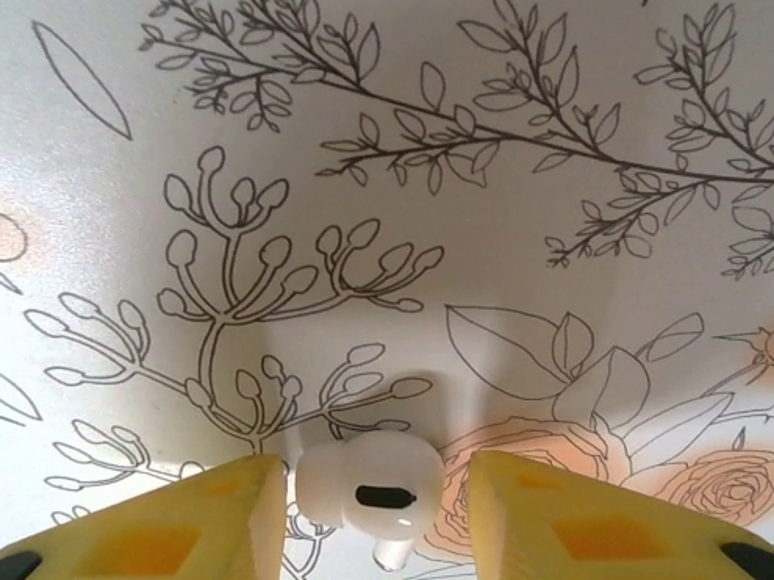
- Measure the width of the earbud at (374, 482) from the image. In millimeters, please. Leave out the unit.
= 22
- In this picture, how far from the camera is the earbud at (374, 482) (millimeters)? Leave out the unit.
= 94
